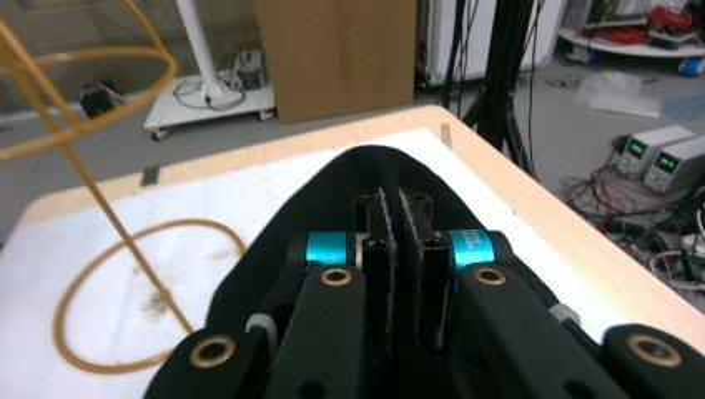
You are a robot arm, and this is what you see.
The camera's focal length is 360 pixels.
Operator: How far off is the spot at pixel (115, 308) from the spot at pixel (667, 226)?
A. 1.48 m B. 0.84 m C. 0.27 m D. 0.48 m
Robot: A
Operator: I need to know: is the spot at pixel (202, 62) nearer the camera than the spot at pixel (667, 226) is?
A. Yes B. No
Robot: B
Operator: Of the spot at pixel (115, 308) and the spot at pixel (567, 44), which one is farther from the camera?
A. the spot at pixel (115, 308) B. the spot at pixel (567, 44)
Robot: B
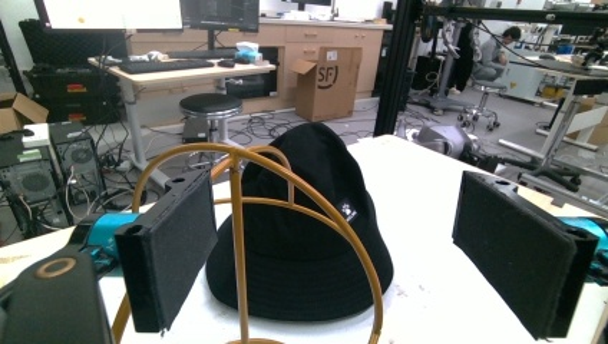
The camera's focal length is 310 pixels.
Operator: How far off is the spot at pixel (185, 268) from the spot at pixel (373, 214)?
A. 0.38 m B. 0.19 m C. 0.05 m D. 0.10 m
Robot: A
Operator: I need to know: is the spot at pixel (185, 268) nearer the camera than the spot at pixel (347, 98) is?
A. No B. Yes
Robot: B
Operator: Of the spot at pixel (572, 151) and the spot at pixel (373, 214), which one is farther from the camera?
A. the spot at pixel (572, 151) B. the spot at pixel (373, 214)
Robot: A
